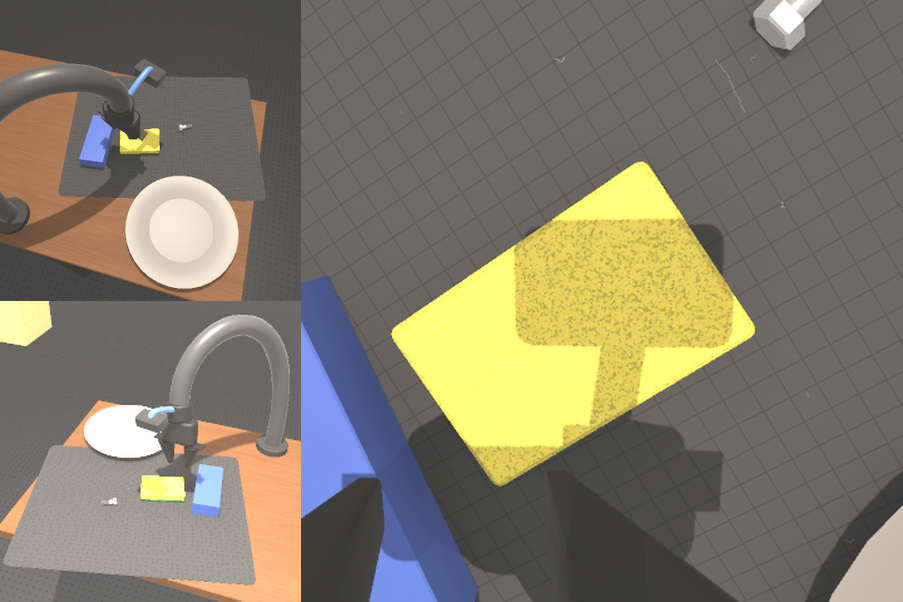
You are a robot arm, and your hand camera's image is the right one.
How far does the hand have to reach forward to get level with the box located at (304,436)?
5.9 centimeters.
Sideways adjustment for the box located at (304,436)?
Left by 6.0 centimeters.
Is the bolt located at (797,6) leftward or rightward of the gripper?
Right.
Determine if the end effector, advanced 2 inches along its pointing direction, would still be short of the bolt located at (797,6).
Yes.
